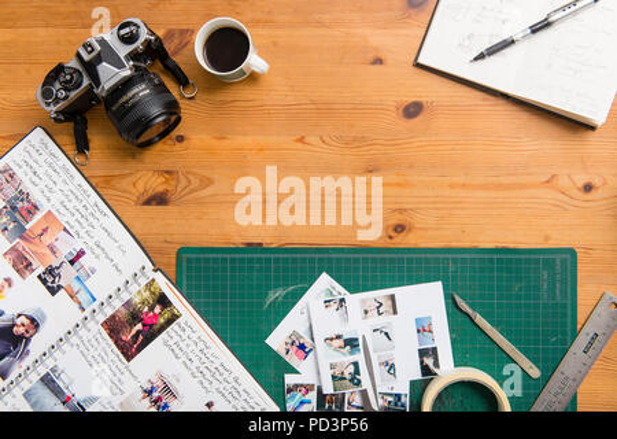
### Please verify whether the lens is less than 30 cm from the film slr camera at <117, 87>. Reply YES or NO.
NO

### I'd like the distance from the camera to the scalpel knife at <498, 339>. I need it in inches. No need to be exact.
I'd estimate 28 in.

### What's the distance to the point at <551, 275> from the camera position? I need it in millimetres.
About 717 mm from the camera.

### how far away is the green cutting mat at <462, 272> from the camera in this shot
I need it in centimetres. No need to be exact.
Depth: 72 cm.

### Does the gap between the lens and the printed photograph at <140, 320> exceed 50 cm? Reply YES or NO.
YES

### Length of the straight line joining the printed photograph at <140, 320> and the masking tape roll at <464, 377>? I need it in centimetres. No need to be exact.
It comes to 36 cm.

